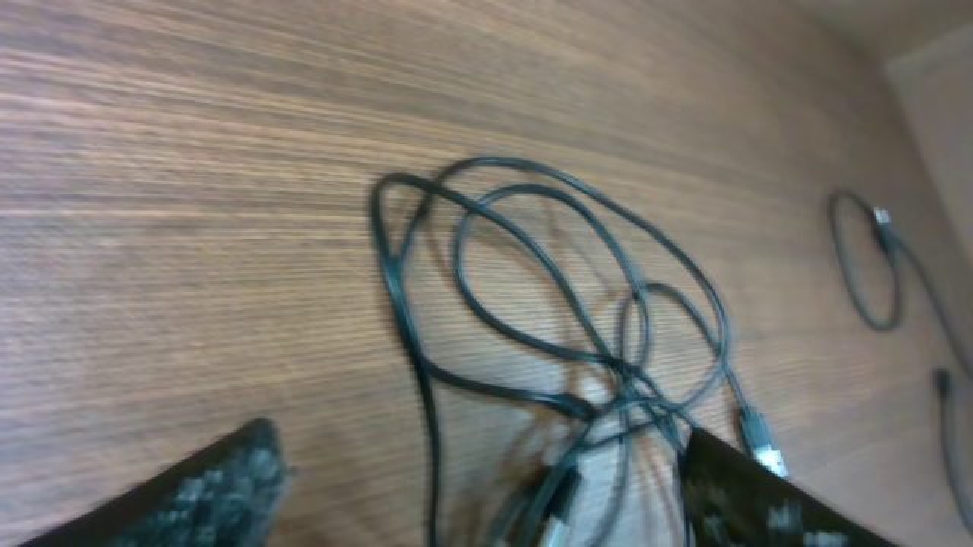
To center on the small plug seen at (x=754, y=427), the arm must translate right.
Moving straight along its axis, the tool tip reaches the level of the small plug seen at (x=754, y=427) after 11.2 centimeters.
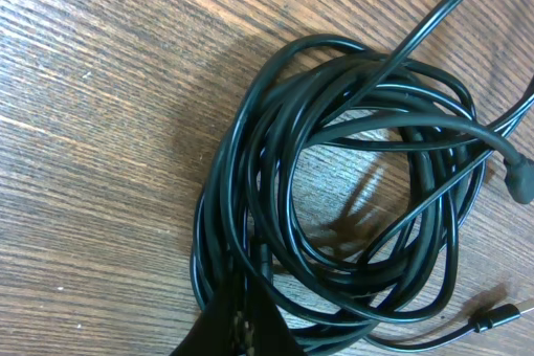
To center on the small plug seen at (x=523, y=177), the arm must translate right.
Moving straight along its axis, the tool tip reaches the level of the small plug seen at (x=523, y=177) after 4.0 centimeters.
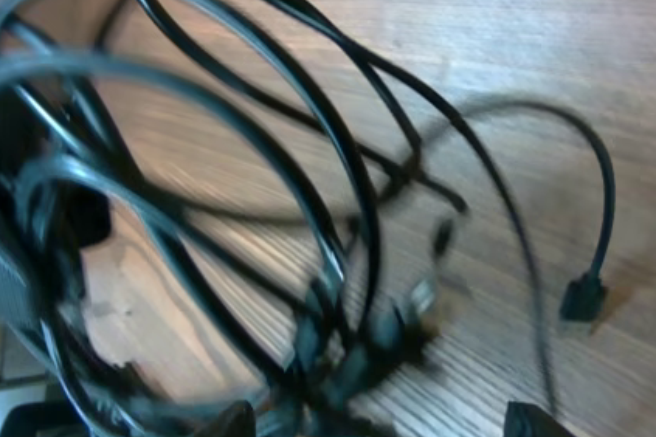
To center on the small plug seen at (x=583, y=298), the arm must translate right.
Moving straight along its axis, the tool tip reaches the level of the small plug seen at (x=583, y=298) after 11.2 centimeters.
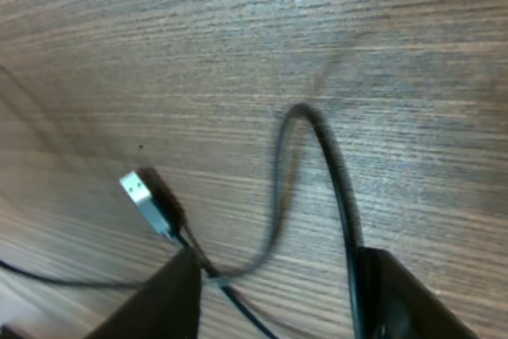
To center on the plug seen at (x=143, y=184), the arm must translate left.
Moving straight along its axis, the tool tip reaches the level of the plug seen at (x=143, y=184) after 9.6 centimeters.
